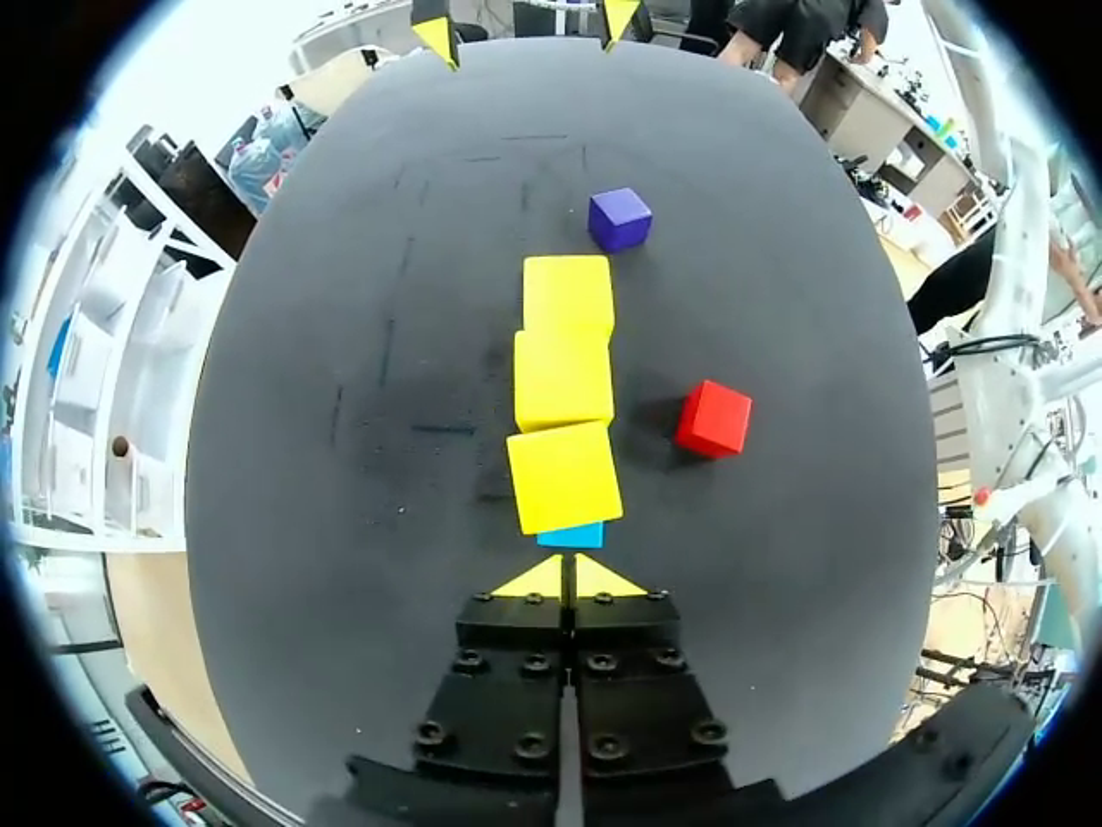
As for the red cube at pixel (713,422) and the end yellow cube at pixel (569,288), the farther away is the red cube.
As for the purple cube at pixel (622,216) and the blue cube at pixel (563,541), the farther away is the purple cube.
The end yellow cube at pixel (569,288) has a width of 30 mm.
